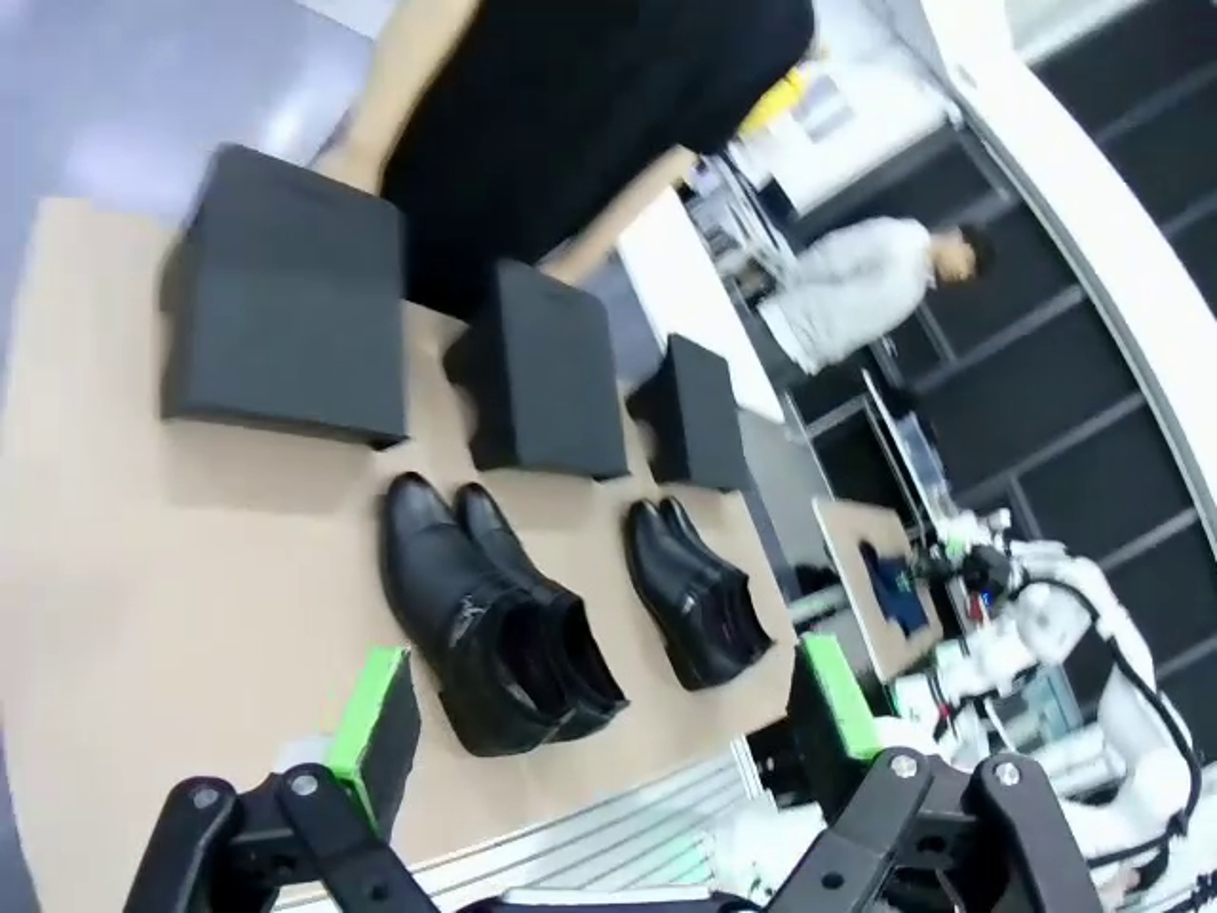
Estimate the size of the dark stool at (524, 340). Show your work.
True size ≈ 23.9 cm
Edge pixels: (514, 263), (543, 469)
Size in pixels = √((543 − 514)² + (469 − 263)²) = 208 px
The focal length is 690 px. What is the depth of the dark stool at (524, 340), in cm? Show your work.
Distance = focal length × true size ÷ size in pixels = 690 × 23.9 ÷ 208 = 79.3 cm
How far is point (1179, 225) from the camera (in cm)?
324.9
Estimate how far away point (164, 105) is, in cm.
154.7
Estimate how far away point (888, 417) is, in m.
5.030
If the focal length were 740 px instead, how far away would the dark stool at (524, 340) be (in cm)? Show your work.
Distance = focal length × true size ÷ size in pixels = 740 × 23.9 ÷ 208 = 85.0 cm
